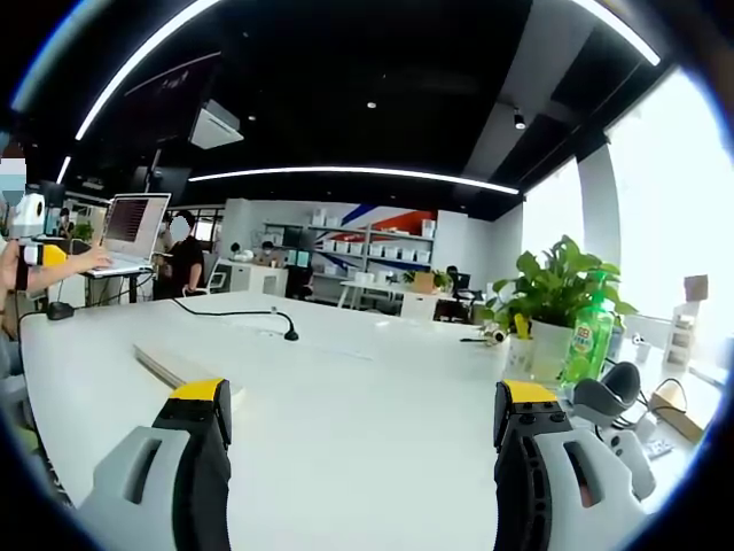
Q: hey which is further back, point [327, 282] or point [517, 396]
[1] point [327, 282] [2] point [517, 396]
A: 1
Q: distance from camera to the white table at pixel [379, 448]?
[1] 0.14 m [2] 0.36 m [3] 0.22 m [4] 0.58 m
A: 3
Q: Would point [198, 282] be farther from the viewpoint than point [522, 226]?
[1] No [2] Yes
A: 1
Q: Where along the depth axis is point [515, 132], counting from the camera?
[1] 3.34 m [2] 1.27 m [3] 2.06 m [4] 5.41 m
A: 3
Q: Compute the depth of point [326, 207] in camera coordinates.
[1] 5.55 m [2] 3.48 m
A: 1
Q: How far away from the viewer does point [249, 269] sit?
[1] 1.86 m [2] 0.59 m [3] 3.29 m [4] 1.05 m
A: 3
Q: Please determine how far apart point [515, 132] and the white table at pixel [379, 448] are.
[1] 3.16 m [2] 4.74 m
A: 1
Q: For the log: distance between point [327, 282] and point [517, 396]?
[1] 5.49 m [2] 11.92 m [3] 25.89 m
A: 1
